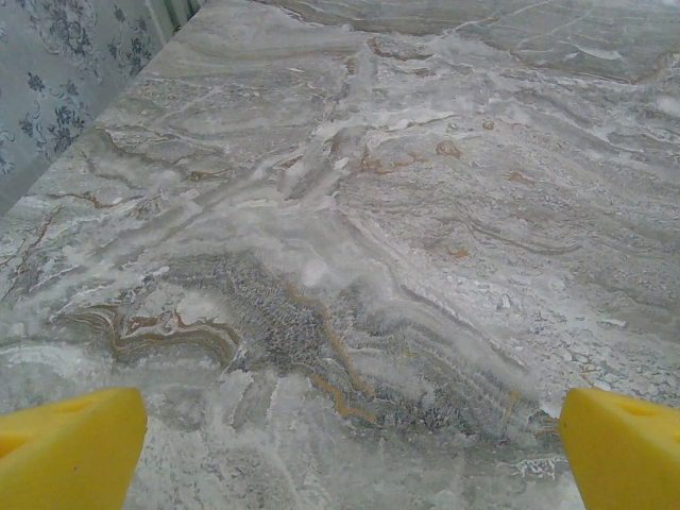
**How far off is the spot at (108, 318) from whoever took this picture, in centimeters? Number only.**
18.1

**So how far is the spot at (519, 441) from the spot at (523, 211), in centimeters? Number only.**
10.9

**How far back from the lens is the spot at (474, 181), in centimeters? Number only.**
21.9

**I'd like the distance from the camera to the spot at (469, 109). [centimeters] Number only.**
25.9

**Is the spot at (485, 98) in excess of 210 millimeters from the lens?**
Yes.

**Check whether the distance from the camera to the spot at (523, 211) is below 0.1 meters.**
No.

